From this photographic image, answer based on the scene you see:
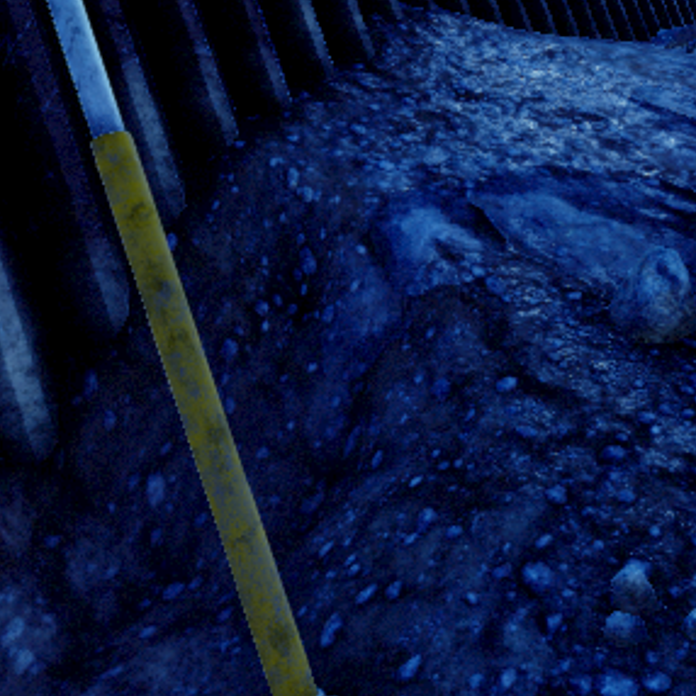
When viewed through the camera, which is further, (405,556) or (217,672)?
(217,672)

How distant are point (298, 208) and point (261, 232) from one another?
238 millimetres

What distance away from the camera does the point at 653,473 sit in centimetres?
251

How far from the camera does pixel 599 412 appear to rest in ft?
9.30

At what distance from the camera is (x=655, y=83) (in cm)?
572

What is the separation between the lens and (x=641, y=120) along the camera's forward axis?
16.7 ft

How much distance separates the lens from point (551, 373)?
3.10 meters

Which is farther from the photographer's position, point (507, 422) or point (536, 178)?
point (536, 178)

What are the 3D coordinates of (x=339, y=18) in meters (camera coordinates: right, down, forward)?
(-0.08, -2.57, 5.87)

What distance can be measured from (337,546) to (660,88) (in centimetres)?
455

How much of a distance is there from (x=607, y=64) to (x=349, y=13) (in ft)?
7.25

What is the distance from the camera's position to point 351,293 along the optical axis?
400 centimetres

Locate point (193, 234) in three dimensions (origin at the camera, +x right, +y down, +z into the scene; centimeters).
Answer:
(-82, -66, 456)

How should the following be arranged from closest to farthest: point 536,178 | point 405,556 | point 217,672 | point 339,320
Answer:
point 405,556 < point 217,672 < point 339,320 < point 536,178

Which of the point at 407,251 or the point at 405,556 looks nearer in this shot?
the point at 405,556

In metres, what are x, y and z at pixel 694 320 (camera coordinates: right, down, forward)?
(1.45, -0.10, 3.08)

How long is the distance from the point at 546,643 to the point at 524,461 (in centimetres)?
71

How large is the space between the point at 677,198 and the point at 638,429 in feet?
6.71

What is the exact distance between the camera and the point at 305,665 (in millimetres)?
2049

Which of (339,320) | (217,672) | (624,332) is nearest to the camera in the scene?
(217,672)

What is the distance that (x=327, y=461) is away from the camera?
3523 mm

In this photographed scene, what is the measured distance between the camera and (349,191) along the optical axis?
4.44 metres

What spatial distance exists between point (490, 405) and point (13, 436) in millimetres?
2212
